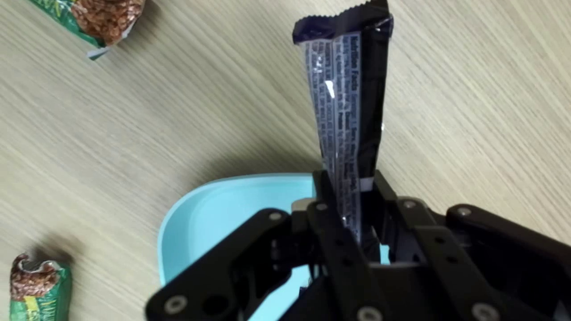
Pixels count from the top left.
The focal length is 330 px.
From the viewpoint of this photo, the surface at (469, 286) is 0.08 metres away.
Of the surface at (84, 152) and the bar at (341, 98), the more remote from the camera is the surface at (84, 152).
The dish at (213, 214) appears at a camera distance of 0.27 metres.
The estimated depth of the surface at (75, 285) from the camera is 0.30 metres.
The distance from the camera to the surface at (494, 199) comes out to 0.28 metres.
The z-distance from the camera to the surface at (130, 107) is 0.24 metres.
